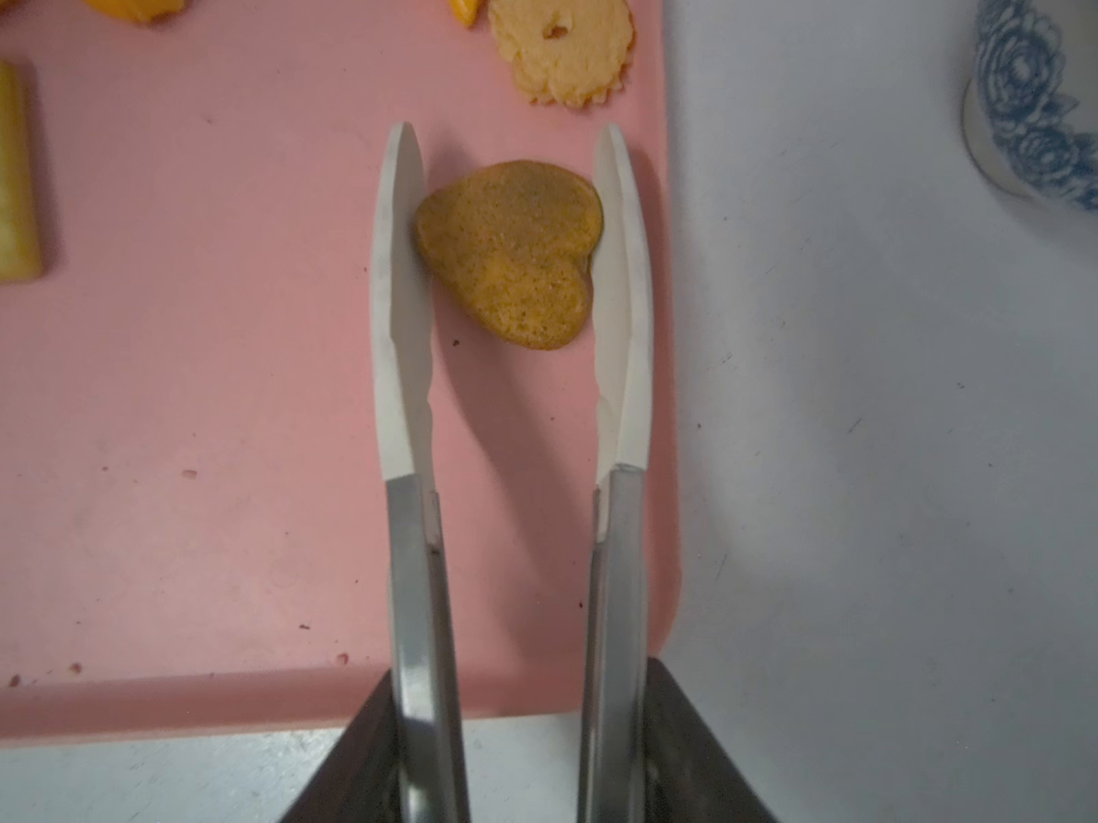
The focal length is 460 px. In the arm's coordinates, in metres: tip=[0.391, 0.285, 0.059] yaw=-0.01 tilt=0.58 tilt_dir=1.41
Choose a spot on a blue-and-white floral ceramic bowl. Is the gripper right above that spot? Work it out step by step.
Blue-and-white floral ceramic bowl: at (1020, 90)
Spot straight below the gripper: (482, 639)
Error right in the picture ~ 0.148 m
Error up in the picture ~ 0.146 m
Picture right, in the arm's axes = (cos(yaw), sin(yaw)) = (cos(-0.01), sin(-0.01)) = (1.000, -0.010)
Picture up, in the arm's axes = (-sin(yaw), cos(yaw)) = (0.010, 1.000)
Move = error right * picture right + error up * picture up = 0.148 * (1.000, -0.010) + 0.146 * (0.010, 1.000) = (0.149, 0.145) m
Target = tip + move = (0.391, 0.285) + (0.149, 0.145) = (0.540, 0.430) m
Distance to move = sqrt(0.149**2 + 0.145**2) = 0.208 m
Lined up (within 0.02 m)? 0.208 >= 0.02, so no
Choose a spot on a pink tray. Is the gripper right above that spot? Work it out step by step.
Pink tray: at (97, 509)
Spot straight below the gripper: (482, 639)
Error right in the picture ~ -0.105 m
Error up in the picture ~ 0.032 m
Picture right, in the arm's axes = (cos(yaw), sin(yaw)) = (cos(-0.01), sin(-0.01)) = (1.000, -0.010)
Picture up, in the arm's axes = (-sin(yaw), cos(yaw)) = (0.010, 1.000)
Move = error right * picture right + error up * picture up = -0.105 * (1.000, -0.010) + 0.032 * (0.010, 1.000) = (-0.105, 0.033) m
Target = tip + move = (0.391, 0.285) + (-0.105, 0.033) = (0.286, 0.318) m
Distance to move = sqrt((-0.105)**2 + 0.033**2) = 0.110 m
Lined up (within 0.02 m)? 0.110 >= 0.02, so no
